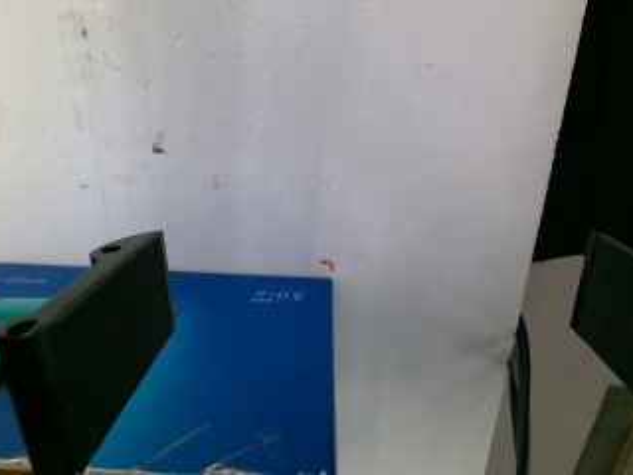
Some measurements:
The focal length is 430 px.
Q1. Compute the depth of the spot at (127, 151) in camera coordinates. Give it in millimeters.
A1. 279 mm

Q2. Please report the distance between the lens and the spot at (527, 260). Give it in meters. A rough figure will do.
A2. 0.30 m

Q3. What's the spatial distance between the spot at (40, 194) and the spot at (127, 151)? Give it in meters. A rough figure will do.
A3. 0.07 m

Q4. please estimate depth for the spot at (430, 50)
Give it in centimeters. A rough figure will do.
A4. 25 cm

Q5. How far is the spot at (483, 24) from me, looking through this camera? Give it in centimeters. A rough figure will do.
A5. 25 cm

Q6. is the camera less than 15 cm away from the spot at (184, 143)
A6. no

